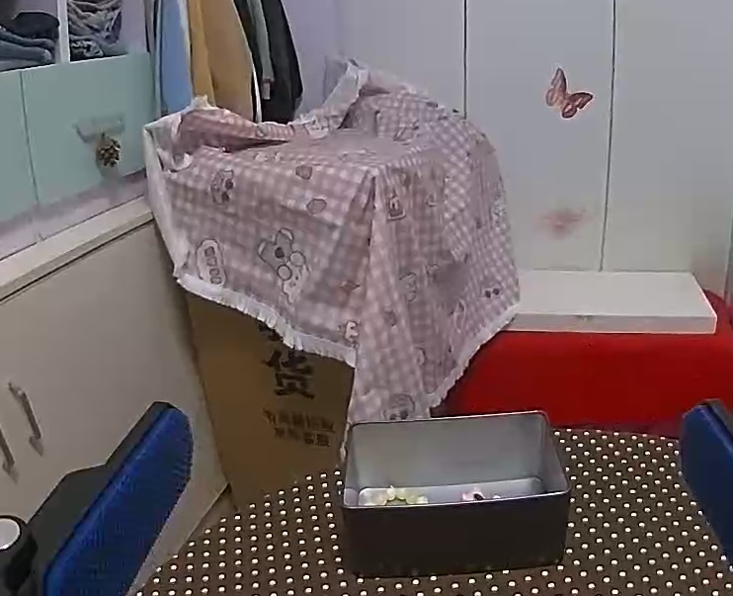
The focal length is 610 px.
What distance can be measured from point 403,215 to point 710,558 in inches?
30.51

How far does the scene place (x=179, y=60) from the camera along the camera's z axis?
1168 mm

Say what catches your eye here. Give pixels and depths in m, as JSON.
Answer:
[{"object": "red stool", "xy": [607, 366], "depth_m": 1.385}, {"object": "pink checked cloth", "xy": [340, 227], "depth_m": 0.972}, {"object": "dark metal box", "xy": [455, 524], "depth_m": 0.357}]

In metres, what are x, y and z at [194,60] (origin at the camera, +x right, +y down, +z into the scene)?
(-0.373, -0.485, 1.182)

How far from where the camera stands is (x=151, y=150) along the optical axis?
3.538ft

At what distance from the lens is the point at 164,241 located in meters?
1.083

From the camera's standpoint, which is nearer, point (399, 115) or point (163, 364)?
point (163, 364)

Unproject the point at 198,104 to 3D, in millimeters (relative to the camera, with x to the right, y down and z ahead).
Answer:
(-327, -359, 1094)

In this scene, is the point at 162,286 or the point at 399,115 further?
the point at 399,115

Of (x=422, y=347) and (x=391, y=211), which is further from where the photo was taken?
(x=422, y=347)

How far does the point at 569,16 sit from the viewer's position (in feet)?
4.622

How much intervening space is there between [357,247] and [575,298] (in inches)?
29.82

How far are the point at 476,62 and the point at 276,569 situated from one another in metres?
1.441

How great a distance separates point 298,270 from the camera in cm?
102.6

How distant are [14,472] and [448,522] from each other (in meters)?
0.727

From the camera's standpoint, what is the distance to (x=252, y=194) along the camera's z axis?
1.034 metres

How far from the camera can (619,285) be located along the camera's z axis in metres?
1.550

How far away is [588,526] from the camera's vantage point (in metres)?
0.402
